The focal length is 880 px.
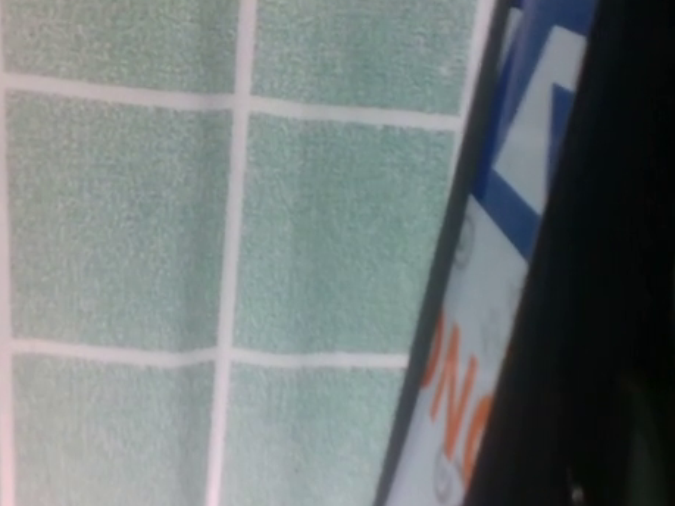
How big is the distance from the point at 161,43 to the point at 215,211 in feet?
0.097

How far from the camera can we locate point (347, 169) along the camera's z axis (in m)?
0.156

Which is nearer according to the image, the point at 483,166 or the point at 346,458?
the point at 483,166

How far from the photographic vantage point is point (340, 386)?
172 mm

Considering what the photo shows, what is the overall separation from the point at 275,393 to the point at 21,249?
53 mm

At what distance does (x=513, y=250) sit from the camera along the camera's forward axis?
0.135 metres

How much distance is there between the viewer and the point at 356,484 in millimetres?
180

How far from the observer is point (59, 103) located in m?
0.147

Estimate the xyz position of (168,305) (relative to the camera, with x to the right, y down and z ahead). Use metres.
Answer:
(-0.030, 0.009, 0.161)

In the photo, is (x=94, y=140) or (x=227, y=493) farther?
(x=227, y=493)

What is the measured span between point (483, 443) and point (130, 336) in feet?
0.219

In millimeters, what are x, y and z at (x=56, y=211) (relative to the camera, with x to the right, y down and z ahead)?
(-48, -7, 153)

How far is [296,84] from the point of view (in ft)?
0.492

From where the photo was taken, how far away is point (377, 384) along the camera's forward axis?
173 millimetres

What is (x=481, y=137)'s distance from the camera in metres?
0.154

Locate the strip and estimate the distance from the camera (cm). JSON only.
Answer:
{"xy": [481, 341], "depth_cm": 14.4}
